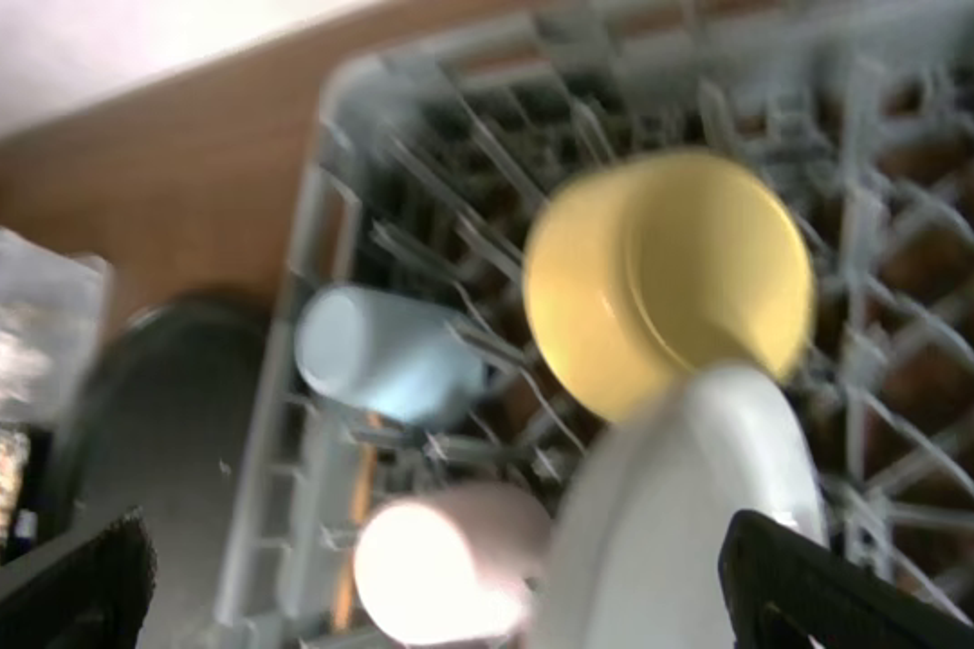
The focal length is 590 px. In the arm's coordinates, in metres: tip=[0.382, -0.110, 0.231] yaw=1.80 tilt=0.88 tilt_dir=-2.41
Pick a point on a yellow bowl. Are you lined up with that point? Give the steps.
Yellow bowl: at (670, 285)
Spot straight below the gripper: (665, 523)
Error right in the image ≈ 0.027 m
Error up in the image ≈ 0.083 m
Image right, in the arm's axes = (cos(yaw), sin(yaw)) = (cos(1.80), sin(1.80)) = (-0.227, 0.974)
Image up, in the arm's axes = (-sin(yaw), cos(yaw)) = (-0.974, -0.227)
Move = error right × image right + error up × image up = 0.027 × (-0.227, 0.974) + 0.083 × (-0.974, -0.227) = (-0.087, 0.007) m
Goal = tip + move = (0.382, -0.110) + (-0.087, 0.007) = (0.295, -0.103) m
Distance to move = √((-0.087)² + 0.007²) = 0.087 m
Lined up (within 0.02 m)? 0.087 ≥ 0.02, so no
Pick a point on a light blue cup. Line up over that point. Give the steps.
Light blue cup: at (385, 361)
Spot straight below the gripper: (665, 523)
Error right in the image ≈ -0.109 m
Error up in the image ≈ 0.075 m
Image right, in the arm's axes = (cos(yaw), sin(yaw)) = (cos(1.80), sin(1.80)) = (-0.227, 0.974)
Image up, in the arm's axes = (-sin(yaw), cos(yaw)) = (-0.974, -0.227)
Move = error right × image right + error up × image up = -0.109 × (-0.227, 0.974) + 0.075 × (-0.974, -0.227) = (-0.048, -0.123) m
Goal = tip + move = (0.382, -0.110) + (-0.048, -0.123) = (0.334, -0.233) m
Distance to move = √((-0.048)² + (-0.123)²) = 0.132 m
Lined up to begin with (within 0.02 m)? 0.132 ≥ 0.02, so no
